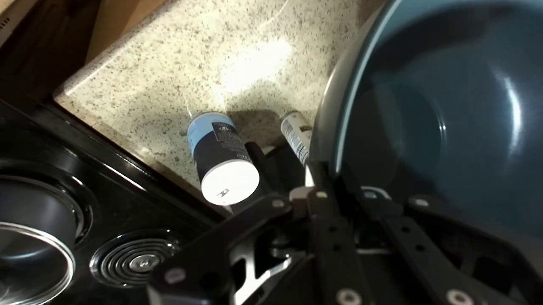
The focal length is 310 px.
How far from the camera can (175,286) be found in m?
0.080

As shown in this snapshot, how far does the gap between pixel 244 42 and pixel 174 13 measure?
107 millimetres

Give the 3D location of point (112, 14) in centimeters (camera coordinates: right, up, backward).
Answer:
(-38.6, 33.4, -74.7)

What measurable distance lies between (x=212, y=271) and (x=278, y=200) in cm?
4.3

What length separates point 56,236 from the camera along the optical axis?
0.396m

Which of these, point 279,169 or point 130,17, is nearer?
point 279,169

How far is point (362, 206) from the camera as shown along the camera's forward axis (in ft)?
0.389

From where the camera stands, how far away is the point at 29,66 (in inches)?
17.27

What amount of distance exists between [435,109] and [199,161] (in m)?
0.324

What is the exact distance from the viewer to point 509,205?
23.4 centimetres

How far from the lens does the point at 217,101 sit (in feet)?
1.710

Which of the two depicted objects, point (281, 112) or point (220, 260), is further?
point (281, 112)

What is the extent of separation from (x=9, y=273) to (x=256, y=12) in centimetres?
54.3

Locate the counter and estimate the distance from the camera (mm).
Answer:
(148, 84), 464 mm

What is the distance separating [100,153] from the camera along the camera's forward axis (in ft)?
1.515

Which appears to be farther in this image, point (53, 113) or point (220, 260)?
point (53, 113)

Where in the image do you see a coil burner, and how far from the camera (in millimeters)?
(142, 262), 606 millimeters

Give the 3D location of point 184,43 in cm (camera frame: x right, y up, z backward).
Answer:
(-12.7, 15.7, -44.6)

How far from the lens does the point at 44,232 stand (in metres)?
0.381
